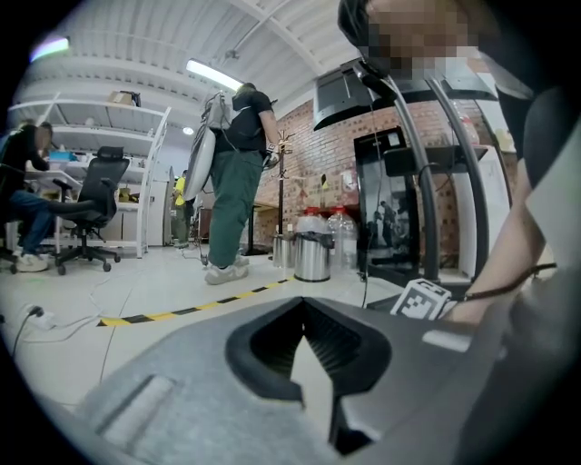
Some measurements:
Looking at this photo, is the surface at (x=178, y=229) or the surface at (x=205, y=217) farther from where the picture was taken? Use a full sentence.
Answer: Looking at the surface at (x=178, y=229) and the surface at (x=205, y=217), the one further back is the surface at (x=205, y=217).
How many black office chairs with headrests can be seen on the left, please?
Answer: There is one black office chair with a headrest on the left.
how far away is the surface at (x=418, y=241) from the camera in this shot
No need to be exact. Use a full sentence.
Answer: The surface at (x=418, y=241) has a depth from the camera of 0.65 m.
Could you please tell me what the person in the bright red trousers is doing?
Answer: The standing person's trousers are dark green, not red; they're standing with their back mostly turned.
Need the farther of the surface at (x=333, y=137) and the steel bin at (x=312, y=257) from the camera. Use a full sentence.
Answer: Measured from the camera, the farther of the surface at (x=333, y=137) and the steel bin at (x=312, y=257) is the surface at (x=333, y=137).
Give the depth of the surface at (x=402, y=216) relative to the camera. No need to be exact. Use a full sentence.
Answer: The surface at (x=402, y=216) has a depth from the camera of 0.72 m.
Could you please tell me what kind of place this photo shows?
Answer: An indoor workshop or lab
